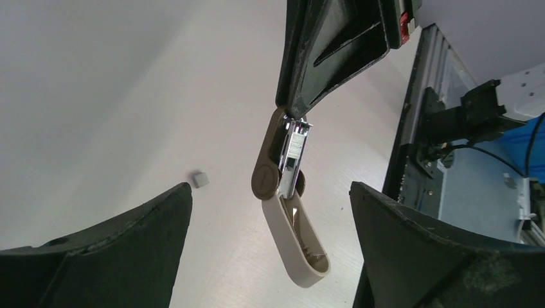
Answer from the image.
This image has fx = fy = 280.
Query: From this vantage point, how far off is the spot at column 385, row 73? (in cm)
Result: Approx. 51.9 cm.
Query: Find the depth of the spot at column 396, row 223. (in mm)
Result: Approx. 94 mm.
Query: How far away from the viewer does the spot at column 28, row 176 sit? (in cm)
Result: Approx. 21.0 cm.
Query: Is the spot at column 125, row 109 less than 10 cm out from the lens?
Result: No.
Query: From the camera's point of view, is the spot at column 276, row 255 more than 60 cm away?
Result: No.
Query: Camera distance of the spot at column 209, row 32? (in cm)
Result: Approx. 32.2 cm.
